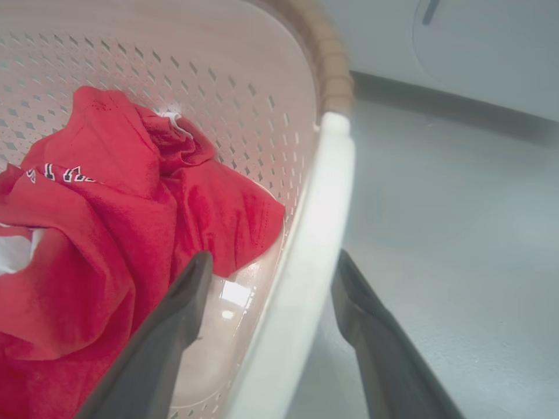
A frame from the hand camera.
1. distance camera the spot at pixel (379, 31)
Answer in a sentence.
Along the camera's viewing axis, the spot at pixel (379, 31) is 211 mm out.
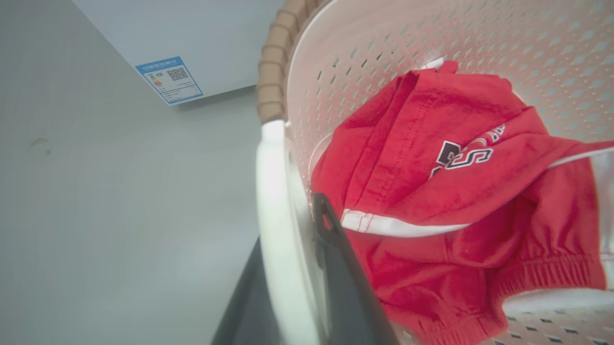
2. distance camera the spot at pixel (122, 205)
Answer in a sentence.
Along the camera's viewing axis, the spot at pixel (122, 205) is 246 mm out.
